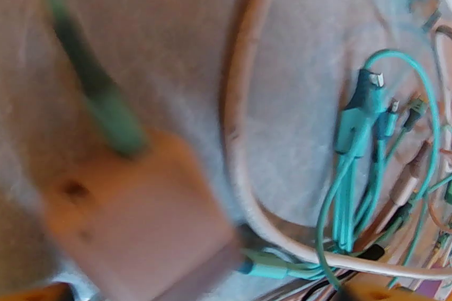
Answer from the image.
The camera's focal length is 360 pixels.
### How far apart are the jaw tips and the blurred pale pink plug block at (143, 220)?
3cm

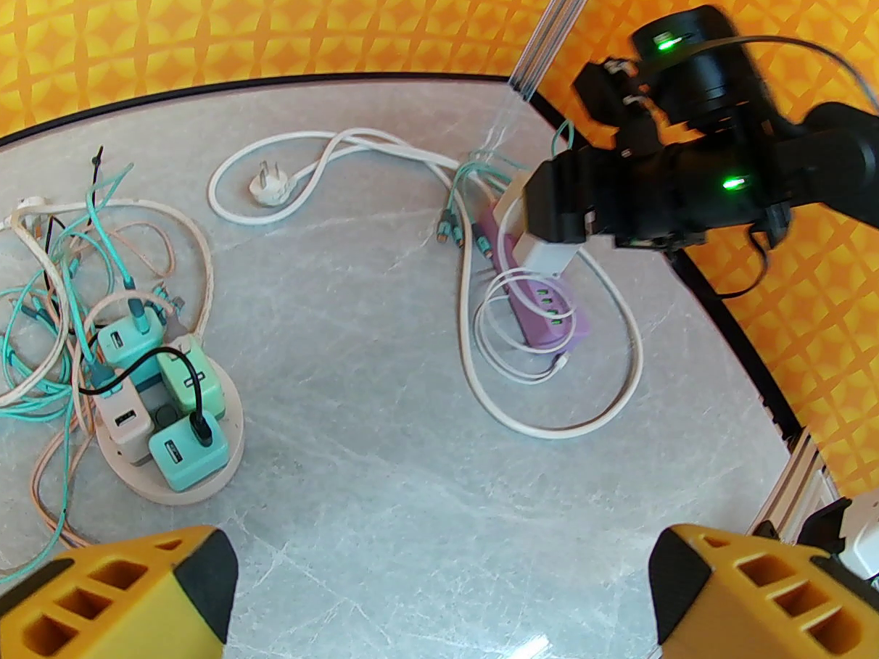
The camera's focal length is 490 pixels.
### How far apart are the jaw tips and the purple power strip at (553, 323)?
34cm

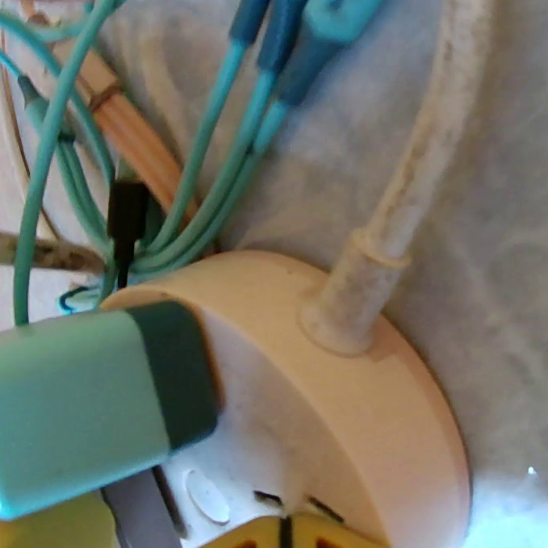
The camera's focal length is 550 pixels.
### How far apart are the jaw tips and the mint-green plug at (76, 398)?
4cm

